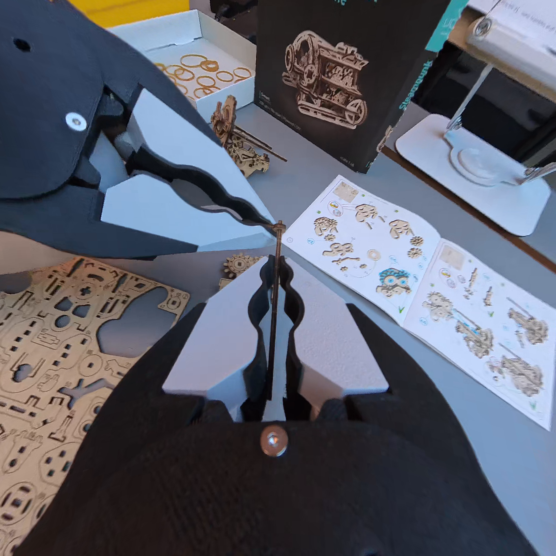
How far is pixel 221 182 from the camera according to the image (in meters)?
0.126

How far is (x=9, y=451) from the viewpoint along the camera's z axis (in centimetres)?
14.7

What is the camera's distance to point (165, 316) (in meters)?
0.199

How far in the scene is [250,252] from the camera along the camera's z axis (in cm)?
24.0

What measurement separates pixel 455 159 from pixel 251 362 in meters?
0.447

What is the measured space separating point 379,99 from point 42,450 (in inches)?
15.92

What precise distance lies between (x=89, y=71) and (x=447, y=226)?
0.362 metres

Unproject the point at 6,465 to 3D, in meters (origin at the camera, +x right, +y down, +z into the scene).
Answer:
(-0.168, 0.116, 0.144)

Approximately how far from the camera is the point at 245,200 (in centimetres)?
13.5

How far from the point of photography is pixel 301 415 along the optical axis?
0.184 m

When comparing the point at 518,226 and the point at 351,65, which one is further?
the point at 518,226

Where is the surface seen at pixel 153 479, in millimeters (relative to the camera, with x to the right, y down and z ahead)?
(-24, 39, 45)

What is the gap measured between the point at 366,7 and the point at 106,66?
24.0 cm

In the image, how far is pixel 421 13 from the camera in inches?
7.38

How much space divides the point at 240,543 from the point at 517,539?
4.8 cm

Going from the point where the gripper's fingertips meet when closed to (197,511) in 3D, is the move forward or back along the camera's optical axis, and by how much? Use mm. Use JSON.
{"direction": "back", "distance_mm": 112}

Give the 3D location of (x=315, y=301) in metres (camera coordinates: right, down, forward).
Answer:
(0.015, 0.010, 0.096)

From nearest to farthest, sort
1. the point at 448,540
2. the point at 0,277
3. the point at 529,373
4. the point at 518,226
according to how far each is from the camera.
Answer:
the point at 448,540 → the point at 0,277 → the point at 529,373 → the point at 518,226

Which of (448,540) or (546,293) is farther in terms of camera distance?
(546,293)

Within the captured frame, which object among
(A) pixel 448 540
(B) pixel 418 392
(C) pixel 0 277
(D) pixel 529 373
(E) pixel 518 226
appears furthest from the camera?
(E) pixel 518 226

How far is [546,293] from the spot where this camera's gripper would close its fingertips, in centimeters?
34.9

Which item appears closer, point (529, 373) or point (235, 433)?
point (235, 433)

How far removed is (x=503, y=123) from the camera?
92.4 cm

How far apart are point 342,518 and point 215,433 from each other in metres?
0.028

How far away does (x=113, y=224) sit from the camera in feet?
0.309

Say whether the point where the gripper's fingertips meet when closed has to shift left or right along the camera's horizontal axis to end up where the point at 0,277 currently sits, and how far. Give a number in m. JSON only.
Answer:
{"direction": "left", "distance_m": 0.225}

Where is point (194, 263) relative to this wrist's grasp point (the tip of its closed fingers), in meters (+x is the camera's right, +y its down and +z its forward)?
(-0.079, -0.001, 0.071)
